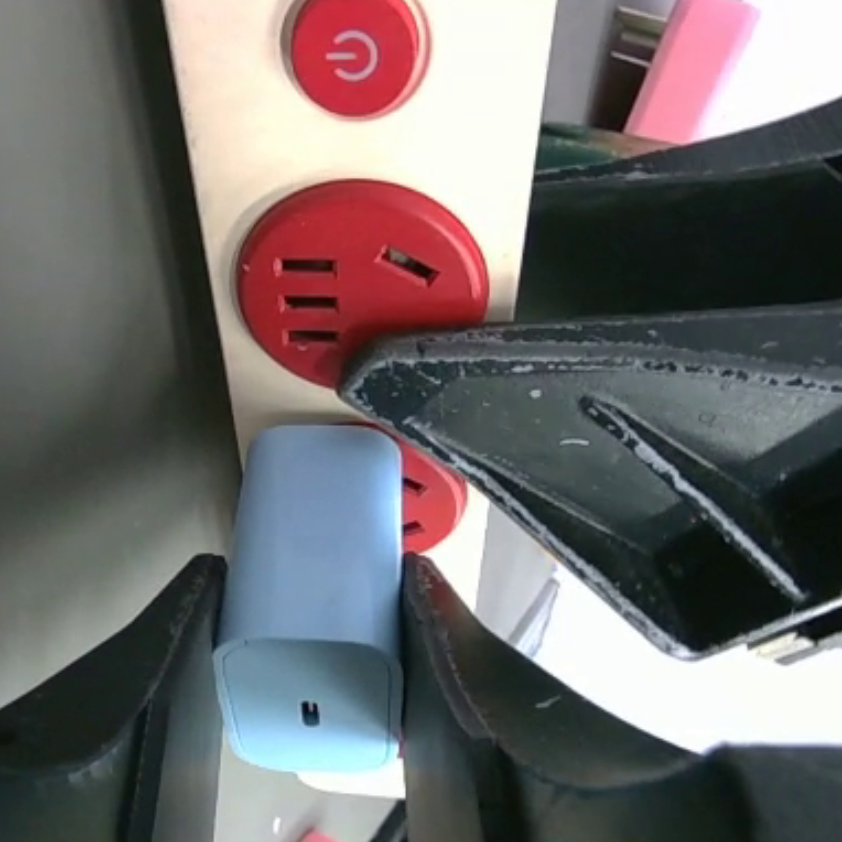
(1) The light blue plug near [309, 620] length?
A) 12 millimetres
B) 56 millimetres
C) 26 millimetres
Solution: B
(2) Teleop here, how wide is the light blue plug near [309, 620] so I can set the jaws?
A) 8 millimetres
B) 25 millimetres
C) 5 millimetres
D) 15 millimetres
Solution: B
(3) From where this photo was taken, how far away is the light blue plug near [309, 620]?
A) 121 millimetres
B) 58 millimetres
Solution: A
